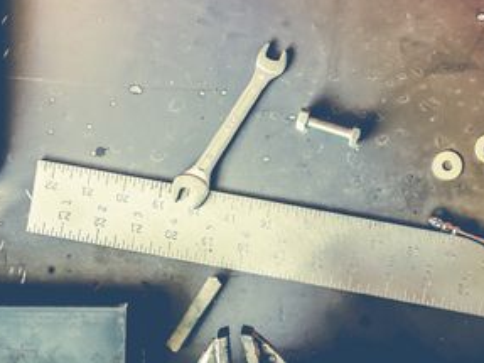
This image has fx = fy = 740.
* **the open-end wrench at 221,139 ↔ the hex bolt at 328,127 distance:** 7.7 centimeters.
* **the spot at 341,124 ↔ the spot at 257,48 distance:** 8.2 centimeters.
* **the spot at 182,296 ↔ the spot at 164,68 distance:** 16.6 centimeters.
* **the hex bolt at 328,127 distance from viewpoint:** 52.2 centimeters.
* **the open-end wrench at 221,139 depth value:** 53.1 centimeters.
